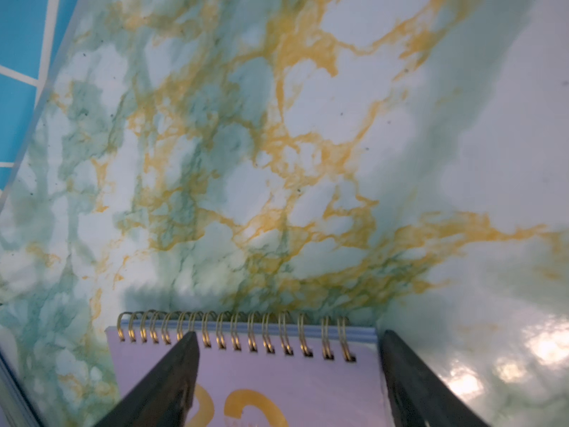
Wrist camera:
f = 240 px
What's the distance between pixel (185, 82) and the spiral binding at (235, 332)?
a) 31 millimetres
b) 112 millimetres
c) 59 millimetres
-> b) 112 millimetres
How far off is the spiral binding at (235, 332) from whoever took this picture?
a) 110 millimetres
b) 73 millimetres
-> a) 110 millimetres
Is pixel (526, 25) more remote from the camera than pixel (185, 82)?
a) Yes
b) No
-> b) No
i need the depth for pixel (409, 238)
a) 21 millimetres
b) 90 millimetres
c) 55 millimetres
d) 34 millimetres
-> b) 90 millimetres
